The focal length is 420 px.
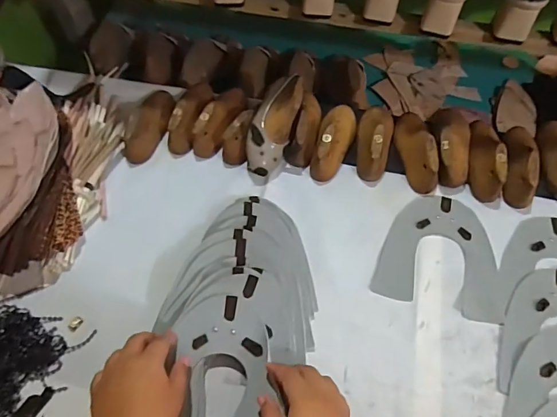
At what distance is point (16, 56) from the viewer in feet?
3.286

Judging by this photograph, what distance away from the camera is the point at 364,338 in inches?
19.61

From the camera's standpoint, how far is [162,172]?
2.038 ft

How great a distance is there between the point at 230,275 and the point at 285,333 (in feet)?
0.291

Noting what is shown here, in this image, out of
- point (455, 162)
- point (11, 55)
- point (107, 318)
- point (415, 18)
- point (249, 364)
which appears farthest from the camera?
point (11, 55)

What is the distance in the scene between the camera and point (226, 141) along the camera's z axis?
59.9cm

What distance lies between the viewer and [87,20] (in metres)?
0.894

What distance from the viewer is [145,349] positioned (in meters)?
0.404

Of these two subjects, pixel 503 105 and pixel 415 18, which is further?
pixel 503 105

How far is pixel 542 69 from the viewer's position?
91.6 cm

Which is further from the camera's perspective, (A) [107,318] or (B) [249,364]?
(A) [107,318]

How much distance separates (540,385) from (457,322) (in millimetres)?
103

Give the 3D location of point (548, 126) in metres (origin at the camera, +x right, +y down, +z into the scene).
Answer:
(0.401, -0.122, 0.631)

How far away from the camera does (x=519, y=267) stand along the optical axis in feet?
1.756

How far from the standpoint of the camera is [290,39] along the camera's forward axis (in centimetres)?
103.1

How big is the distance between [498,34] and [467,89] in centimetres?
30.8

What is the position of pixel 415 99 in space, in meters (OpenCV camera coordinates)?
(0.279, -0.223, 0.866)

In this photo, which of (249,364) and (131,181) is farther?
(131,181)

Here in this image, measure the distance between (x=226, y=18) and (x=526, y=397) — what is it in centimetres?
97.1

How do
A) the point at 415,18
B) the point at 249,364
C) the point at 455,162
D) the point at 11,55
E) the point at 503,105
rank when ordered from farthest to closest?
the point at 11,55
the point at 503,105
the point at 415,18
the point at 455,162
the point at 249,364

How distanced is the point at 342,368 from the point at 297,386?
0.325 ft

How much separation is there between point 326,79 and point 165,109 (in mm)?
356

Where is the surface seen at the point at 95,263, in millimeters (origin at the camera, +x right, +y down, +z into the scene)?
(-235, 71, 545)
